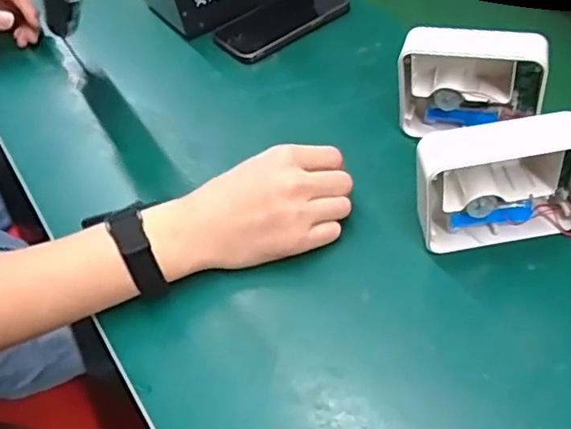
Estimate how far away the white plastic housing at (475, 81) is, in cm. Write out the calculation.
Opposite edges: (397, 77), (547, 77)
Real size ≈ 13.8 cm
Size in pixels = 547 − 397 = 150 px
Focal length ≈ 600 px
Depth = focal length × real size / size in pixels = 600 × 13.8 / 150 = 55.2 cm
